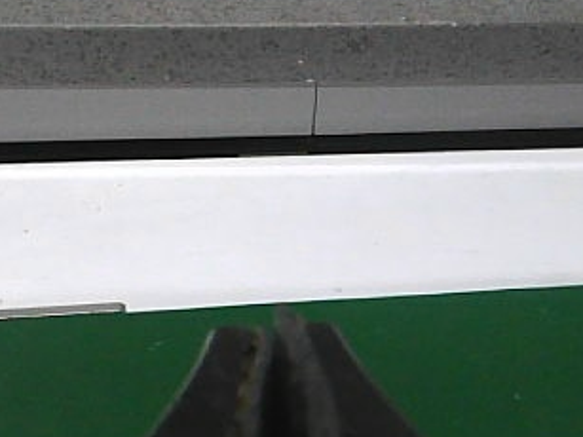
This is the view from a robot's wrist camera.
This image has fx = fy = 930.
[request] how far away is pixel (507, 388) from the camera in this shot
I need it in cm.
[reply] 37.2 centimetres
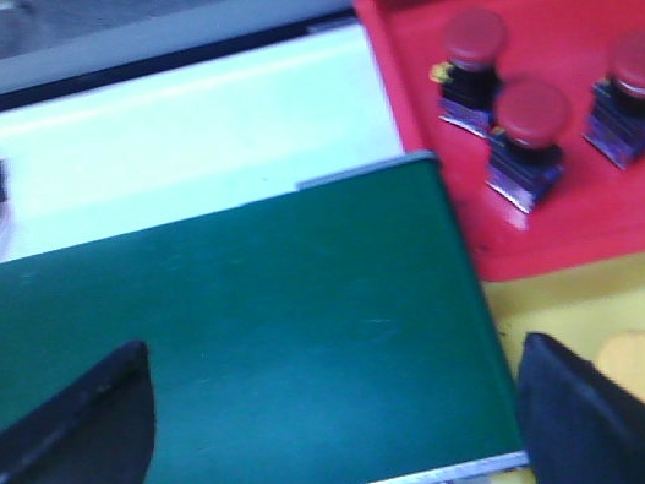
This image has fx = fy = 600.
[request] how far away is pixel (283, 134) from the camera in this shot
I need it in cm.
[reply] 42.6 centimetres
